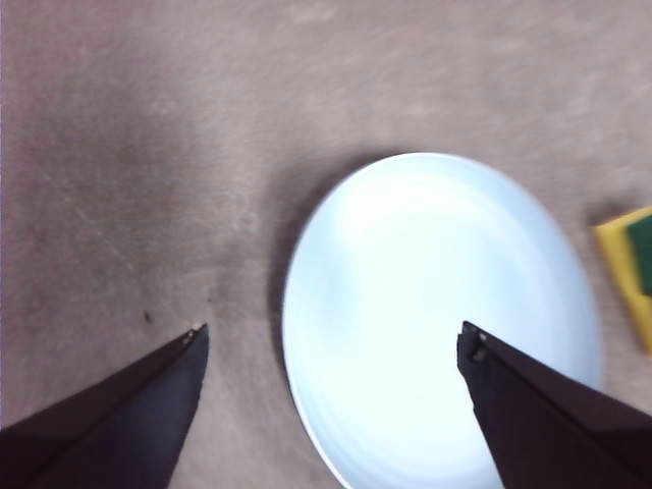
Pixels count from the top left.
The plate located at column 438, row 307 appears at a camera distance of 0.270 m.
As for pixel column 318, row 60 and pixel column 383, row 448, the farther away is pixel column 318, row 60.
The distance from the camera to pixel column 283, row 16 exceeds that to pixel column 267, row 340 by 0.057 m.
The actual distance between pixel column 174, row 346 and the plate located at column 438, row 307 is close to 0.186 m.
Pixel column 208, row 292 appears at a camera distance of 0.227 m.
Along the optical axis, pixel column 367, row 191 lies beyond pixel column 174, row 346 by 0.151 m.
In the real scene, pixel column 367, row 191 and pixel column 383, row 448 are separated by 0.137 m, point to point.
